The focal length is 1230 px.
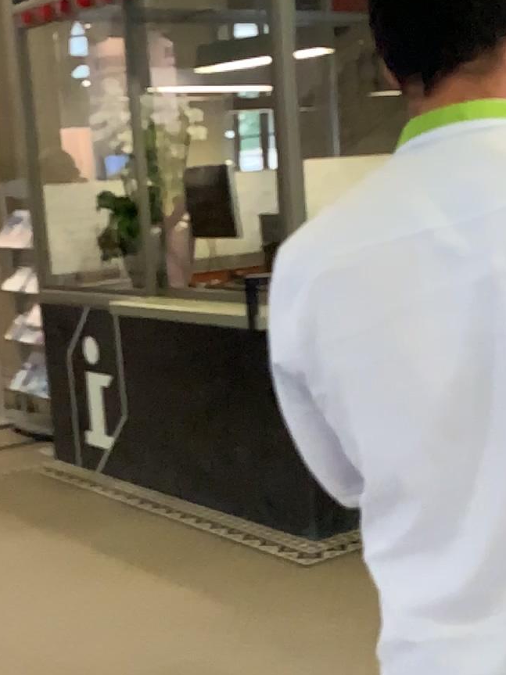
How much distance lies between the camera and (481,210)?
125 cm

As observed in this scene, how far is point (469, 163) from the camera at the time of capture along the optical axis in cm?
128

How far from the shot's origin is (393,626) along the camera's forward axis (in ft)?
4.61

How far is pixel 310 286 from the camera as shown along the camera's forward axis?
1351 millimetres

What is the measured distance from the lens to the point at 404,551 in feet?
4.45

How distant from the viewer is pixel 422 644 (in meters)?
1.35

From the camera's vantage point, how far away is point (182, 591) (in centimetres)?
464

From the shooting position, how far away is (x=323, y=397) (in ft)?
4.50
